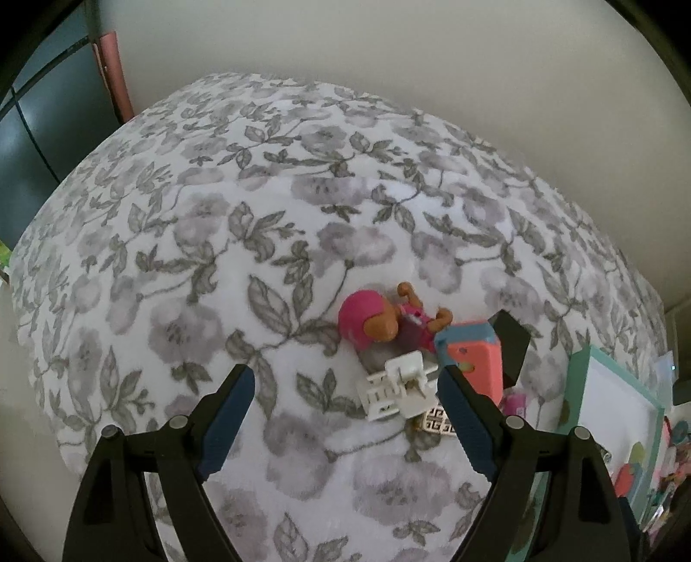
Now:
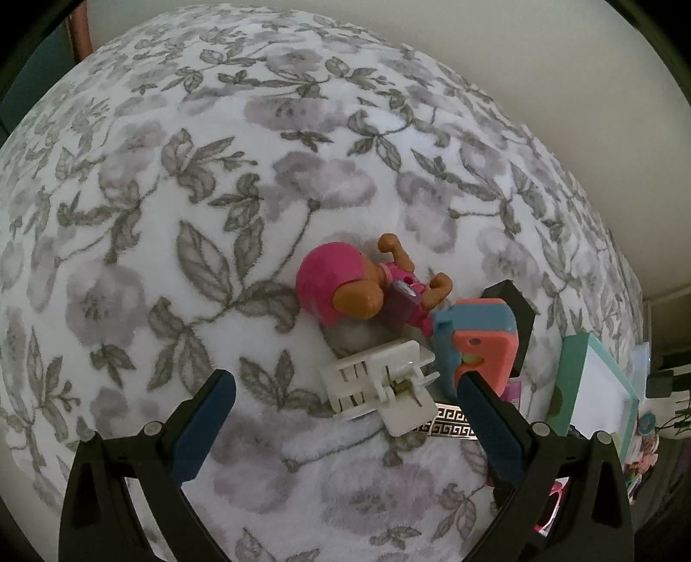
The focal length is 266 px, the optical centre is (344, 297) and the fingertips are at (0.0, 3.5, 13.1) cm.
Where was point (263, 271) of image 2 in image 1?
[314, 312]
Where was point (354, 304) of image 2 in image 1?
[377, 330]
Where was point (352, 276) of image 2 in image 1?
[375, 312]
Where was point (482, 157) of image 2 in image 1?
[482, 210]
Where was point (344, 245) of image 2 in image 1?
[371, 291]
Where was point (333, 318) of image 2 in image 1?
[364, 343]
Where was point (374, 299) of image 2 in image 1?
[391, 326]
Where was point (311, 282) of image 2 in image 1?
[348, 318]
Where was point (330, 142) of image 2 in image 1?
[358, 213]
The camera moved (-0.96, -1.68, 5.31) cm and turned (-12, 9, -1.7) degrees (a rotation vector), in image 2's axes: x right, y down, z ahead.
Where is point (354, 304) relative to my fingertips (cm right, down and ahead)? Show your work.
Same point in image 1: (377, 330)
Lens distortion: small
Corrected for the turn = (377, 330) rotated by (12, -9, 1.7) degrees = (335, 274)
Disparity in y = 274 - 304 = -30 px
Pixels from centre = 274 - 297 = -23 px
Depth = (focal length · move down - pixels from centre · move ahead) / disparity = (266 · (-1.68) - (-23) · 5.31) / (-30) = (-446.88 - (-122.13)) / (-30) = -324.75 / (-30) = 10.8 cm
Right of the camera = (x - centre x) · depth / focal length = (354 - 344) · 10.8 / 266 = 0.4 cm
Down from the camera = (y - centre y) · depth / focal length = (304 - 297) · 10.8 / 266 = 0.3 cm
From the fingertips = (right, down, depth) - fingertips = (0.4, 0.3, 10.8) - (0.0, 3.5, 13.1) = (0.4, -3.2, -2.3) cm
Between the fingers? no
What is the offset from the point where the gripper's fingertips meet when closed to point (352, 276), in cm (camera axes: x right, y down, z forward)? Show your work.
Same point in image 1: (375, 312)
Lens distortion: small
Corrected for the turn = (375, 312) rotated by (12, -9, 1.7) degrees = (333, 256)
Disparity in y = 256 - 276 = -20 px
Pixels from centre = 256 - 297 = -41 px
Depth = (focal length · move down - pixels from centre · move ahead) / disparity = (266 · (-1.68) - (-41) · 5.31) / (-20) = (-446.88 - (-217.71)) / (-20) = -229.17 / (-20) = 11.5 cm
Right of the camera = (x - centre x) · depth / focal length = (352 - 344) · 11.5 / 266 = 0.3 cm
Down from the camera = (y - centre y) · depth / focal length = (276 - 297) · 11.5 / 266 = -0.9 cm
From the fingertips = (right, down, depth) - fingertips = (0.3, -0.9, 11.5) - (0.0, 3.5, 13.1) = (0.3, -4.4, -1.6) cm
Between the fingers? no
